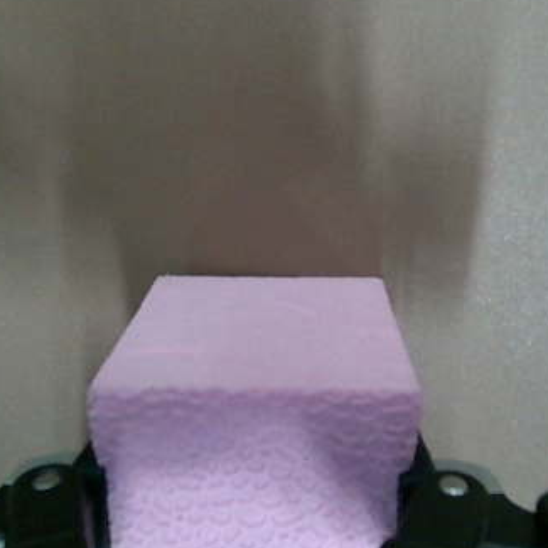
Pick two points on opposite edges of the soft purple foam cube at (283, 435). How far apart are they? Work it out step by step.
Actual size ≈ 5.9 cm
Endpoints: (91, 435), (415, 435)
Apparent size = 415 - 91 = 324 px
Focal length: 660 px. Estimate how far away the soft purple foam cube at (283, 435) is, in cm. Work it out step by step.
Depth = focal length * actual size / apparent size = 660 * 5.9 / 324 = 12.0 cm
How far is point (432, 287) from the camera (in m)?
0.166
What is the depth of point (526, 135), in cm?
15.3
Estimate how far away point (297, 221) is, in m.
0.166
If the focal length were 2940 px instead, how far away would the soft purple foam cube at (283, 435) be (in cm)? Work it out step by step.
Depth = focal length * actual size / apparent size = 2940 * 5.9 / 324 = 53.5 cm
